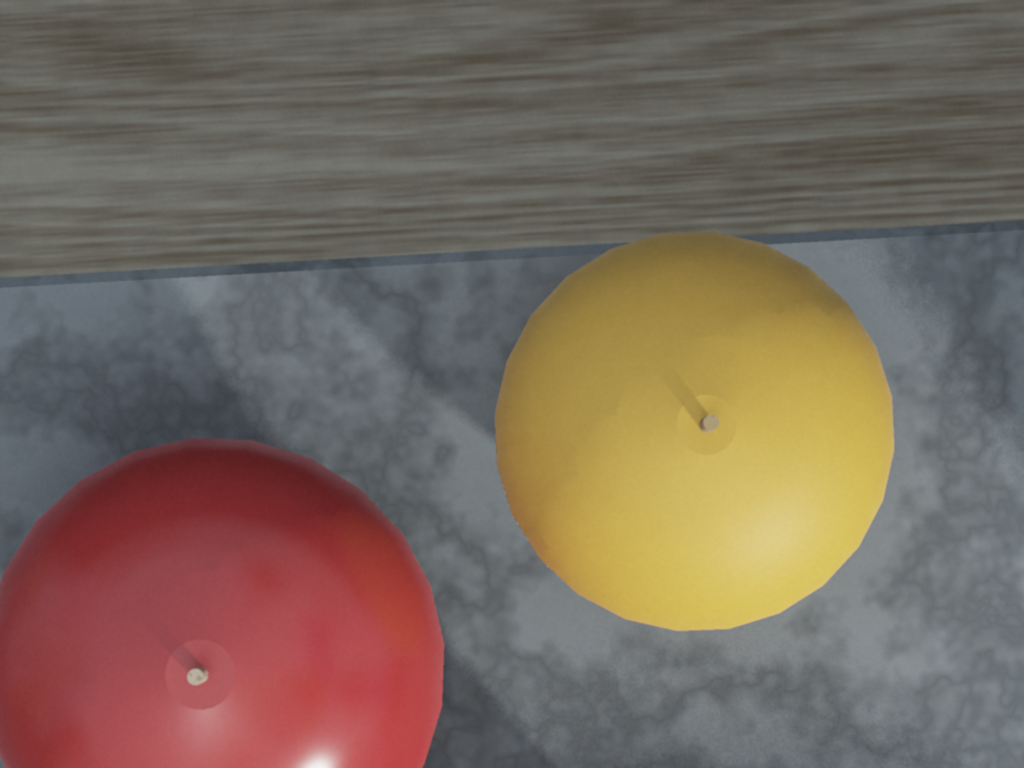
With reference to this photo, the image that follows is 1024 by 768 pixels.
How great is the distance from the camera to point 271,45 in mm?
1243

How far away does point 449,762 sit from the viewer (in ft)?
2.013

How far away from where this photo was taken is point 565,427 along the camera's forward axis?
561 millimetres

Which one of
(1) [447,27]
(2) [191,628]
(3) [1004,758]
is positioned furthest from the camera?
(1) [447,27]

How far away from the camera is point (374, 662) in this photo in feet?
1.813

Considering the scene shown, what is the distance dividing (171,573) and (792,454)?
10.2 cm

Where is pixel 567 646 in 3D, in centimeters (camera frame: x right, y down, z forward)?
(1.0, 4.7, 61.5)

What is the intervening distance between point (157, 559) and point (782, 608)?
107mm

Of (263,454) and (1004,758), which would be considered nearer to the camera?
(263,454)

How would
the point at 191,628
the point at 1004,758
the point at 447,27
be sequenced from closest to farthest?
the point at 191,628 → the point at 1004,758 → the point at 447,27

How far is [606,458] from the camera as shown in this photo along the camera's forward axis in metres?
0.557

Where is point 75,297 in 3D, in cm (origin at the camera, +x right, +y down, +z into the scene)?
(-7.8, -1.5, 61.6)

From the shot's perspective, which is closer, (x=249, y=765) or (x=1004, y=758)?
(x=249, y=765)

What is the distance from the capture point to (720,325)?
1.832 ft

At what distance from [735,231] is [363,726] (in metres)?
0.707

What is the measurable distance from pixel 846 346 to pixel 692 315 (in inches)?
1.08

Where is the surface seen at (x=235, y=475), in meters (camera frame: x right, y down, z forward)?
(-0.045, 0.015, 0.559)

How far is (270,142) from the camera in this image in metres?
1.241

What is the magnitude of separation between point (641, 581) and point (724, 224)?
2.252ft

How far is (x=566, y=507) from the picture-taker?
1.849 ft

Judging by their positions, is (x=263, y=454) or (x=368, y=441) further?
(x=368, y=441)

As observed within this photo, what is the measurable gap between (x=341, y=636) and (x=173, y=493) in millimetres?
36

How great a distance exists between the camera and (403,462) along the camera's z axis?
61.6 cm
